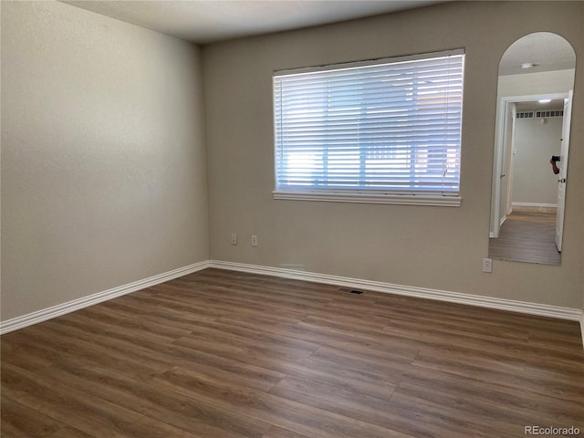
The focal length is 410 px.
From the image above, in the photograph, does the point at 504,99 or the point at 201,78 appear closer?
the point at 504,99

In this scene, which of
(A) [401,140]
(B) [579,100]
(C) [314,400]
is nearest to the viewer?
(C) [314,400]

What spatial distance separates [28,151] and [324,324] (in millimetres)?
2565

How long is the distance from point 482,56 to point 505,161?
2.81 ft

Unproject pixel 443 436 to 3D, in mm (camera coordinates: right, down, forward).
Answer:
(670, 966, 1840)

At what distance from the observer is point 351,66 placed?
386 cm

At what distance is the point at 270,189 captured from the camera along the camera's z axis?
4461 mm

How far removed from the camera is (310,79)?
162 inches

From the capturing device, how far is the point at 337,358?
259cm

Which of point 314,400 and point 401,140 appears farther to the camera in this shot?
point 401,140

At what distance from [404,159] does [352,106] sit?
712mm

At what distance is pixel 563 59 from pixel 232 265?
3627 mm

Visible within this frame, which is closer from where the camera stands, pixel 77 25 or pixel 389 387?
pixel 389 387

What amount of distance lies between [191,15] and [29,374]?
9.79 ft

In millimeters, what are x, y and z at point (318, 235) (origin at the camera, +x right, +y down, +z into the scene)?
(275, 172, 4234)

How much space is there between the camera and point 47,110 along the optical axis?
3203 mm

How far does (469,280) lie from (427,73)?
1814mm

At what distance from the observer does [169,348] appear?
2.76m

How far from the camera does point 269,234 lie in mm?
4523

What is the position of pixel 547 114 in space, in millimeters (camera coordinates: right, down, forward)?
(1936, -790, 3137)

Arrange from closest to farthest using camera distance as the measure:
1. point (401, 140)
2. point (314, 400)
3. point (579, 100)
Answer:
point (314, 400)
point (579, 100)
point (401, 140)

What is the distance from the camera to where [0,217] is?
9.70 ft

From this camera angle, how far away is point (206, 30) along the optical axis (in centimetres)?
404
